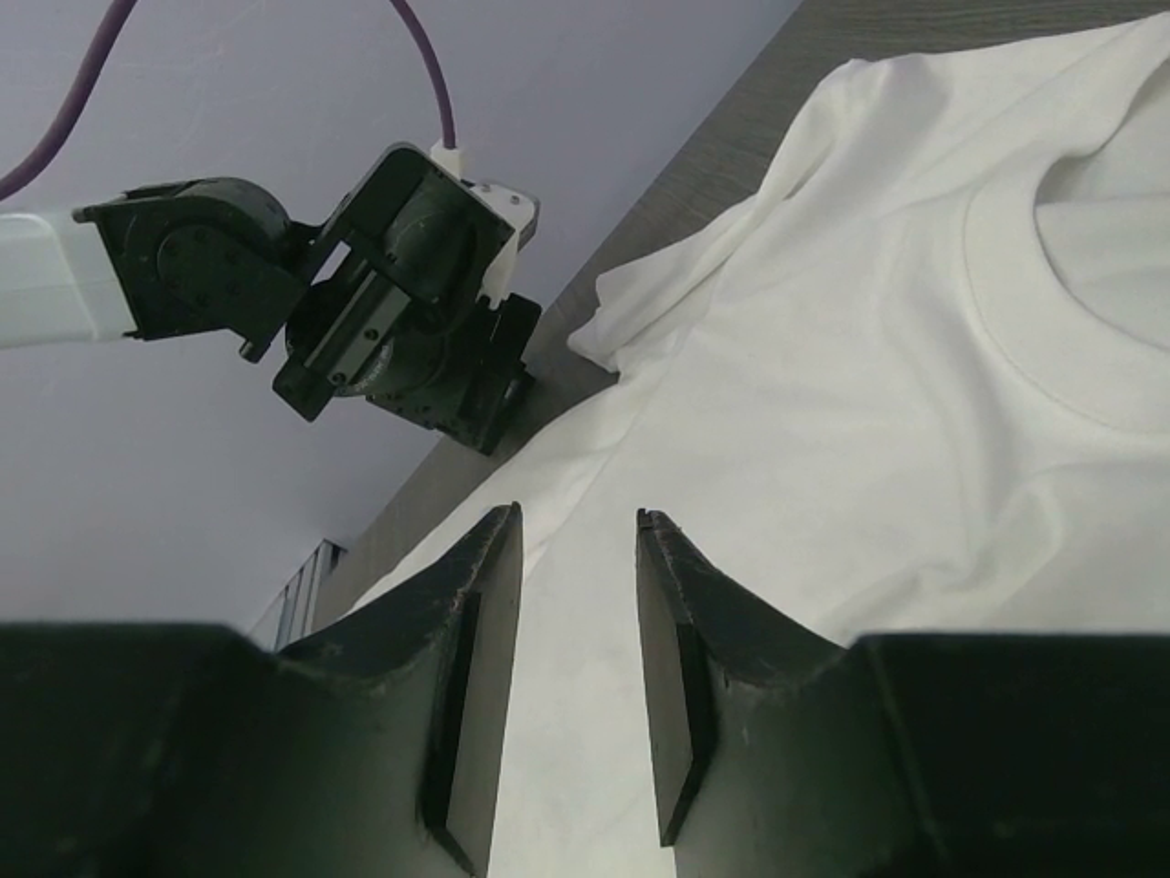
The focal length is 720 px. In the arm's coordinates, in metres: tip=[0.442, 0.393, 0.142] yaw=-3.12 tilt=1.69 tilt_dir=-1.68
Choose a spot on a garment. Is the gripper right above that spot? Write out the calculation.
Garment: at (891, 394)
Going straight down, the gripper lands at: (877, 730)
Error right in the image ≈ 0.048 m
Error up in the image ≈ 0.108 m
Image right, in the arm's axes = (cos(yaw), sin(yaw)) = (cos(-3.12), sin(-3.12)) = (-1.000, -0.022)
Image up, in the arm's axes = (-sin(yaw), cos(yaw)) = (0.022, -1.000)
Move = error right × image right + error up × image up = 0.048 × (-1.000, -0.022) + 0.108 × (0.022, -1.000) = (-0.046, -0.109) m
New position = tip + move = (0.442, 0.393) + (-0.046, -0.109) = (0.396, 0.284) m
Distance to move = √((-0.046)² + (-0.109)²) = 0.118 m
Lined up (within 0.02 m)? 0.118 ≥ 0.02, so no
